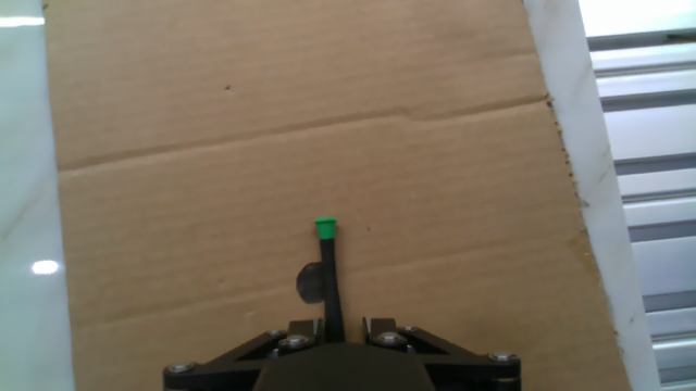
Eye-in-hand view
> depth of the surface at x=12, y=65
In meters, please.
0.295
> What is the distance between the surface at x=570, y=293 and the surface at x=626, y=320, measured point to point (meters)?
0.036
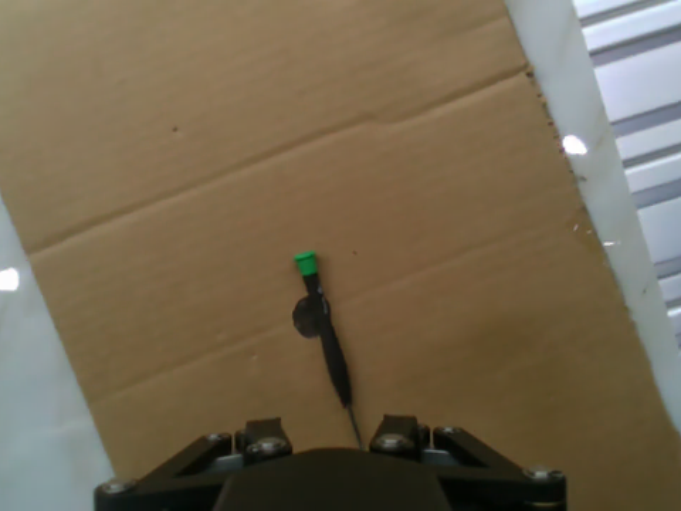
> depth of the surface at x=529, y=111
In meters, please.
0.338
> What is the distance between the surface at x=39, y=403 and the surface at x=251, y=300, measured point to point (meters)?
0.134
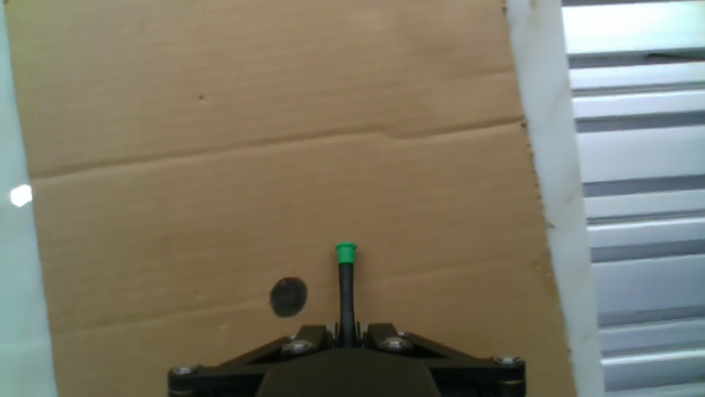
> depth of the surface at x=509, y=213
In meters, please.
0.295
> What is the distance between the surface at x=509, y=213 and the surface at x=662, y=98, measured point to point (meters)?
0.125
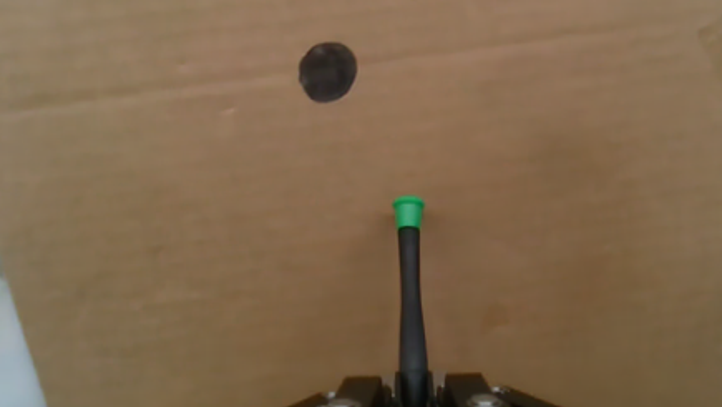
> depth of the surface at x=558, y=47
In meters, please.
0.278
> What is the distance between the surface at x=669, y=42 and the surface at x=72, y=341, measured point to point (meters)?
0.263
